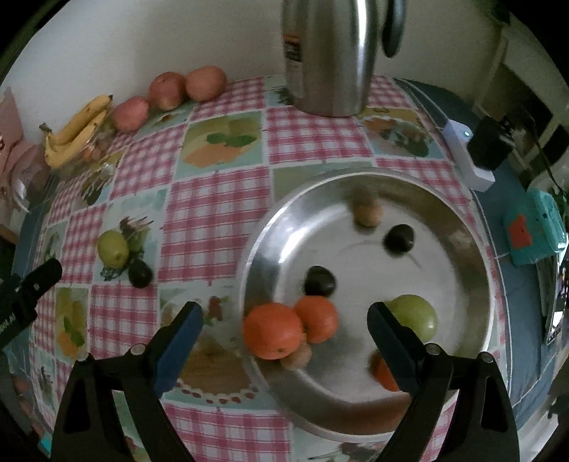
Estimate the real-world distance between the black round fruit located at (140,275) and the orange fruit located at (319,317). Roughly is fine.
17 cm
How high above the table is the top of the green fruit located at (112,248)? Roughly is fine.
3 cm
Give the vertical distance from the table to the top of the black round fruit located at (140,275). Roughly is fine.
2 cm
